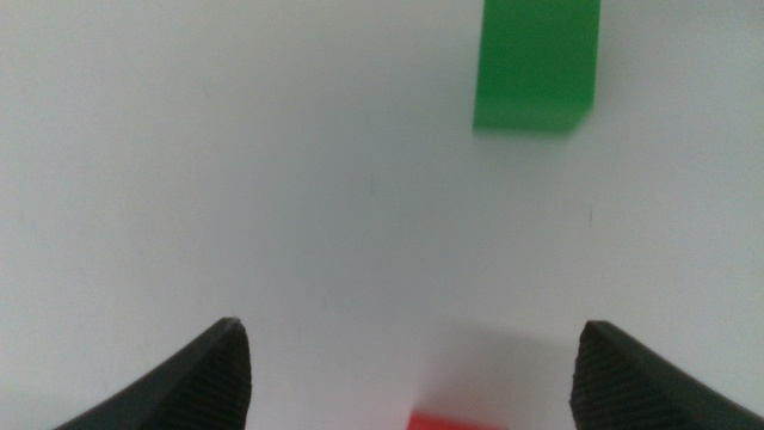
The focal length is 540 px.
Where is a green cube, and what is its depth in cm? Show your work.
Pixel: (537, 67)
Edge pixels: (479, 60), (595, 68)
Size in the image = sqrt((595 - 479)**2 + (68 - 60)**2) = 116 px
Physical size ~ 4.8 cm
Depth = focal length * physical size / size in the image = 540 * 4.8 / 116 = 22.3 cm
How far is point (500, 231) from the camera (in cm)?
27.9
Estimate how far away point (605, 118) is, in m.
0.276
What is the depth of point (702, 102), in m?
0.270
